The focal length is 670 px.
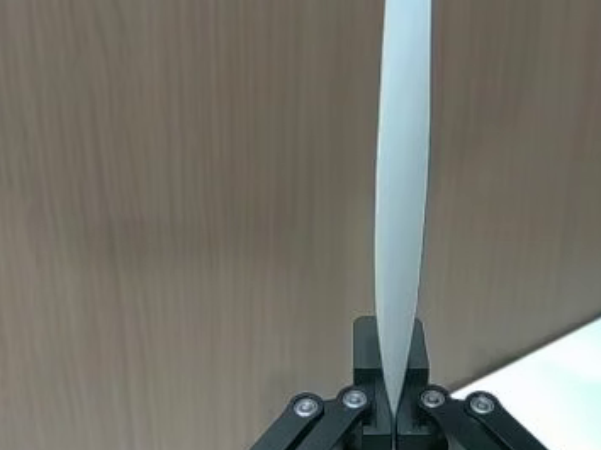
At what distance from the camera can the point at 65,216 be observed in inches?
12.88

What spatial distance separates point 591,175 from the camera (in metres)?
0.588

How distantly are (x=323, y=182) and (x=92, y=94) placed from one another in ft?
0.483

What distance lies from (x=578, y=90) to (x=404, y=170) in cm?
45.1

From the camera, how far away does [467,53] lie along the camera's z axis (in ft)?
1.491

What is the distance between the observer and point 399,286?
0.164 metres

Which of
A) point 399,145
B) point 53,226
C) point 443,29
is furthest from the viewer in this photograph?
point 443,29

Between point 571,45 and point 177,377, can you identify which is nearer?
point 177,377

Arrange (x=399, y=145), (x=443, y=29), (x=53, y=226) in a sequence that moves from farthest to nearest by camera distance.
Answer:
(x=443, y=29) > (x=53, y=226) > (x=399, y=145)

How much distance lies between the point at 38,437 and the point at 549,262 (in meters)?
0.431

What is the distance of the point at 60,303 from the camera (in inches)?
13.56

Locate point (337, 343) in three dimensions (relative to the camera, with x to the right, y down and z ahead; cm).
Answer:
(2.5, 7.9, 45.7)

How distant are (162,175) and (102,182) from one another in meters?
0.030

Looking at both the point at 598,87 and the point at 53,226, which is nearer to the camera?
the point at 53,226

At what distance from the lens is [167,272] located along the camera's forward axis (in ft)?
1.214

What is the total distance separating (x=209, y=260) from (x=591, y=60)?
374 mm

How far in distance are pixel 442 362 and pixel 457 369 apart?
1.10 inches

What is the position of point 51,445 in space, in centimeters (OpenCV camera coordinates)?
(-12.9, 11.4, 37.1)

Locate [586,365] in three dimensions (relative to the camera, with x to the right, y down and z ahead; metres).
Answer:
(0.289, 0.143, 0.661)

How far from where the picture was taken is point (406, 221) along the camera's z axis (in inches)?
6.33

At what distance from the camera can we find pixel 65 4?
0.994ft

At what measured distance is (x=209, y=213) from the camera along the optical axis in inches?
14.55
